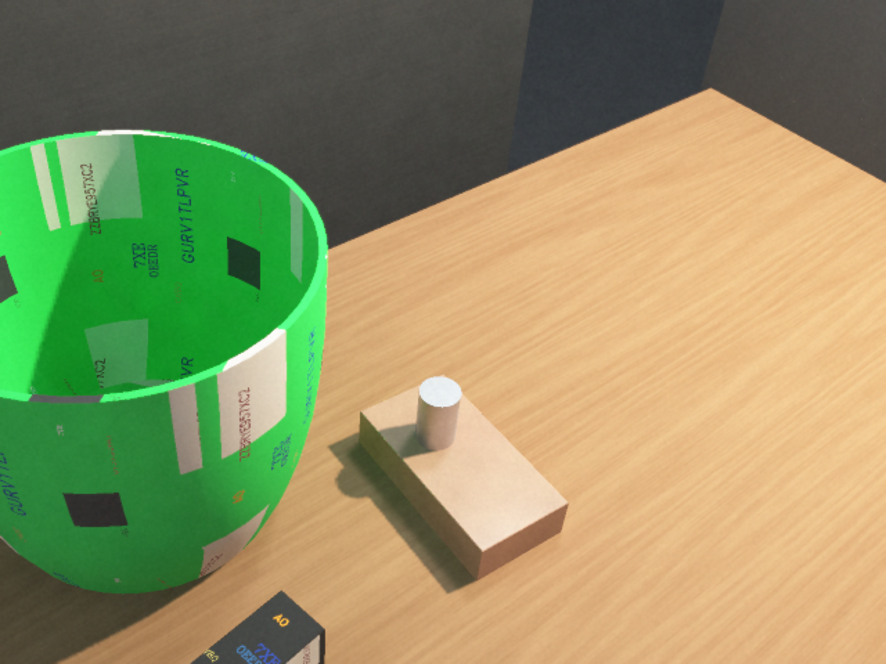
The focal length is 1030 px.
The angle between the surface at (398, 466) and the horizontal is 89 degrees.
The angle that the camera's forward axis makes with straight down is 48 degrees.
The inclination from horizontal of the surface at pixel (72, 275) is 84 degrees.
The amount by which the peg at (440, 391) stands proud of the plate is 1.5 inches.
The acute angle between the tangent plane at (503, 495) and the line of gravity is 90 degrees.
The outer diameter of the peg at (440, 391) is 1.0 inches.
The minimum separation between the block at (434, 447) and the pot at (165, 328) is 1.6 inches.
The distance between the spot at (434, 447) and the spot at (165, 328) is 7.4 inches.
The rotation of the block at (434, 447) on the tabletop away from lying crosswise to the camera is 54 degrees.
